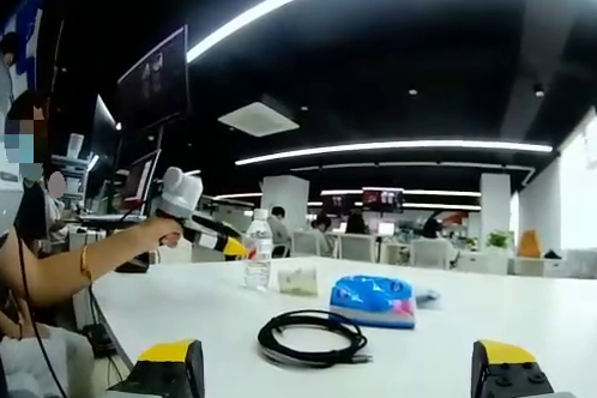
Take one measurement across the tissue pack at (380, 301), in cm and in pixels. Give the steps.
Actual span ≈ 13.8 cm
Edges: (329, 298), (416, 304)
Span in pixels = √((416 - 329)² + (304 - 298)²) = 87 px
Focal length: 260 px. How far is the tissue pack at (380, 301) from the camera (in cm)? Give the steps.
Distance from the camera = focal length × actual span / span in pixels = 260 × 13.8 / 87 = 41.2 cm
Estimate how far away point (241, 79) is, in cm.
279.7
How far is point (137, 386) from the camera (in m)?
0.05
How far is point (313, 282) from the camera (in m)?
0.54
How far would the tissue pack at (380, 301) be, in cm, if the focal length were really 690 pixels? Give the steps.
Distance from the camera = focal length × actual span / span in pixels = 690 × 13.8 / 87 = 109.4 cm
